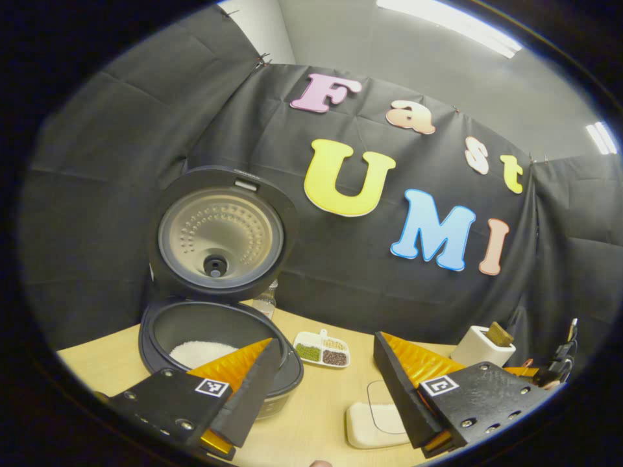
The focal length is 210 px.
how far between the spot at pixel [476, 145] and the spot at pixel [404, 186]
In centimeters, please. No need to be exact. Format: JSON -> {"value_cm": 52}
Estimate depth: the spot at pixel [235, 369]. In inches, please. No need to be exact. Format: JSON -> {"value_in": 3}
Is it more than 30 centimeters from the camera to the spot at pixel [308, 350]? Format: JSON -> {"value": true}
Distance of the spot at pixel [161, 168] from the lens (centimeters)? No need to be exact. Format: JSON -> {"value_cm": 63}
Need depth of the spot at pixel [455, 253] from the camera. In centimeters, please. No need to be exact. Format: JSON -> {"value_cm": 73}
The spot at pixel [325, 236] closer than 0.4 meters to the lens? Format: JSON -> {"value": false}
